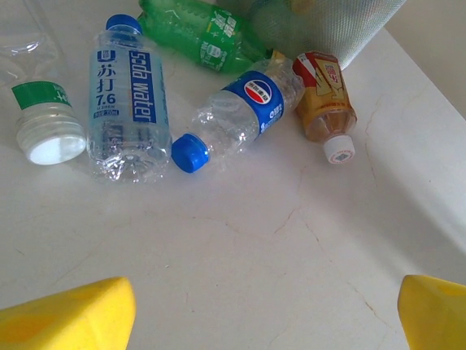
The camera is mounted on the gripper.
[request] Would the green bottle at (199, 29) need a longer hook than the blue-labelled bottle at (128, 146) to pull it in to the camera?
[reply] yes
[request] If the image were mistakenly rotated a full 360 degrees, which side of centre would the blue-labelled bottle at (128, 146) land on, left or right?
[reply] left
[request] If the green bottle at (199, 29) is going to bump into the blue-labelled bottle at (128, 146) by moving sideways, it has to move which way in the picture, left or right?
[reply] left
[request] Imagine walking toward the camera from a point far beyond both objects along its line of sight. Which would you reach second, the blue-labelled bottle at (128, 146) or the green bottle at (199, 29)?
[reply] the blue-labelled bottle
